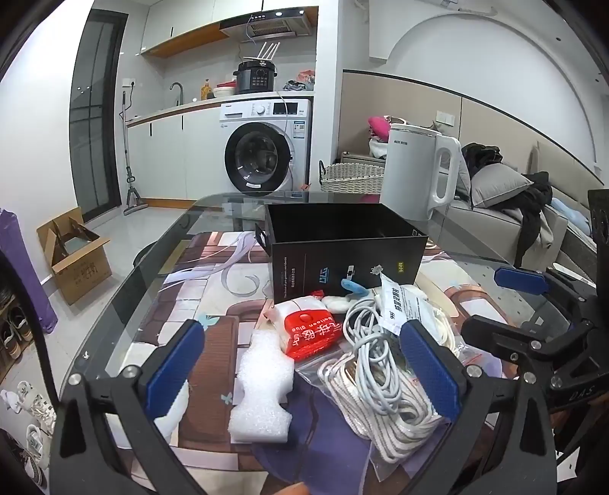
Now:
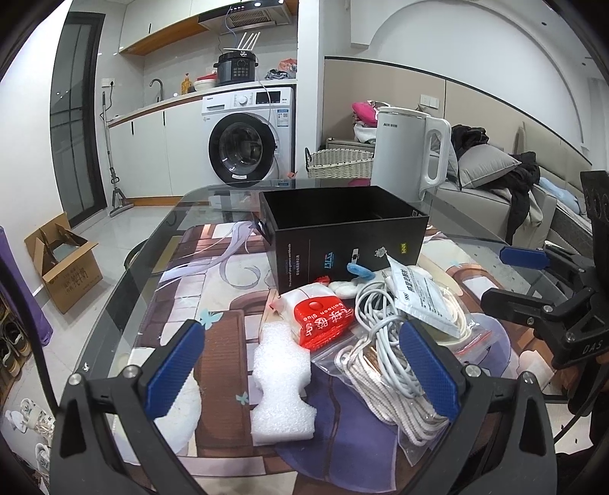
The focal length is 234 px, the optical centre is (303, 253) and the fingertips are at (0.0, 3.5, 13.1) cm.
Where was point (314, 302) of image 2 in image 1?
[304, 315]
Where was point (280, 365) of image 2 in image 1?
[264, 370]
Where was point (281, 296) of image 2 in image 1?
[274, 306]
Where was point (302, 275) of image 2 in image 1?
[297, 287]
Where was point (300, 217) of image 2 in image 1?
[299, 231]
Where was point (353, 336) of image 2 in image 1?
[339, 350]
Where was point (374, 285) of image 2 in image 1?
[366, 302]
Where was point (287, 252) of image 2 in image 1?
[283, 264]
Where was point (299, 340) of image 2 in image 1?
[286, 349]
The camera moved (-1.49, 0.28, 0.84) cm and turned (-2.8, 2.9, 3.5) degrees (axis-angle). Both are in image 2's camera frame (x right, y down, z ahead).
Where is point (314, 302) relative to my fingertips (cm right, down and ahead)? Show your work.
In image 1: (304, 315)
Lens distortion: small
With the camera's turn undone = (304, 315) rotated by (2.8, -2.9, -3.5) degrees = (296, 303)
Disparity in x = 296 - 314 = -18 px
Pixels from centre = 296 - 303 = -7 px
Depth = (focal length * move right - pixels from centre * move ahead) / disparity = (234 * (-1.49) - (-7) * 0.84) / (-18) = (-348.66 - (-5.88)) / (-18) = -342.78 / (-18) = 19.0 cm
Right of the camera = (x - centre x) * depth / focal length = (314 - 303) * 19.0 / 234 = 0.9 cm
Down from the camera = (y - centre y) * depth / focal length = (302 - 253) * 19.0 / 234 = 4.0 cm
From the fingertips = (right, down, depth) - fingertips = (0.9, 4.0, 19.0) - (0.0, 3.5, 13.1) = (0.9, 0.5, 5.9) cm
Between the fingers? no
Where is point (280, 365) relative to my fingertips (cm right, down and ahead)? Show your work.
In image 1: (264, 370)
Lens distortion: too large to triangulate
Depth ~ 14.2 cm
Right of the camera ~ -1.5 cm
Down from the camera ~ 7.4 cm
From the fingertips = (right, down, depth) - fingertips = (-1.5, 7.4, 14.2) - (0.0, 3.5, 13.1) = (-1.5, 3.9, 1.1) cm
Between the fingers? no
